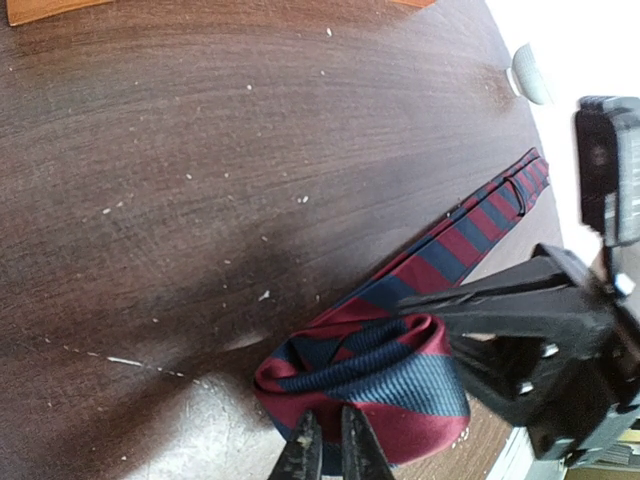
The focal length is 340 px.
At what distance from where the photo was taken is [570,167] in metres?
0.524

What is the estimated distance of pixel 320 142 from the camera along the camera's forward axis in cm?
16.3

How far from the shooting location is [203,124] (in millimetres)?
122

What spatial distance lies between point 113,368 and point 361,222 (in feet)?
0.439

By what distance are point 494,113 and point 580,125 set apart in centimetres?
29.2

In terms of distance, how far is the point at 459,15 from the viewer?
1.129 feet

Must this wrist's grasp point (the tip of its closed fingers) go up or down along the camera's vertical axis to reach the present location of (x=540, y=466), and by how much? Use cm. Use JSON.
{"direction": "down", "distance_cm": 31.2}

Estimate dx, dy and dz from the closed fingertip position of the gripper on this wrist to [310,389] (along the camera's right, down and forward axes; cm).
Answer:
(-0.7, -1.0, 0.2)

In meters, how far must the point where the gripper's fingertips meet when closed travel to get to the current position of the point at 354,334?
0.030

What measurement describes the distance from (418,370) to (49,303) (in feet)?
0.384

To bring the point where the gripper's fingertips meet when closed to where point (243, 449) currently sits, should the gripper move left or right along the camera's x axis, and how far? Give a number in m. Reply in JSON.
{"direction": "left", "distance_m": 0.036}

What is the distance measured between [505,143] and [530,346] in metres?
0.326

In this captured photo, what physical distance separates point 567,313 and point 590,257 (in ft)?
2.091

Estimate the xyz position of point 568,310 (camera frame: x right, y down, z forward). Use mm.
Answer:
(89, 23, 103)

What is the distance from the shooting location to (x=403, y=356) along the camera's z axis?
0.308 feet

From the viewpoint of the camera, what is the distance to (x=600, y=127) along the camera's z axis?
9.0cm

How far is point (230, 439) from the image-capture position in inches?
4.55

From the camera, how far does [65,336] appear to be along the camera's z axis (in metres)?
0.083

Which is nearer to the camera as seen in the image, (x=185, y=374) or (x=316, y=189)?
(x=185, y=374)

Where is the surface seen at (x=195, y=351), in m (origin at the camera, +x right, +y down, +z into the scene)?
(-0.049, 0.037, 0.113)

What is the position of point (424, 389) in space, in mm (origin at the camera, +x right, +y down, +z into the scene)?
(28, 41, 91)

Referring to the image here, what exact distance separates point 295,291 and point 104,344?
0.081m

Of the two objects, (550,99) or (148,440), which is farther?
(550,99)

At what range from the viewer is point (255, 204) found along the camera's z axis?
13.6 centimetres

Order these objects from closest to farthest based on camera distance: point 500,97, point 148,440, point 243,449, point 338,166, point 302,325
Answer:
point 148,440
point 243,449
point 302,325
point 338,166
point 500,97

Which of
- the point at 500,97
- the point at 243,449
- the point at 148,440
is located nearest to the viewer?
the point at 148,440

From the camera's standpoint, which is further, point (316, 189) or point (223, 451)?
point (316, 189)
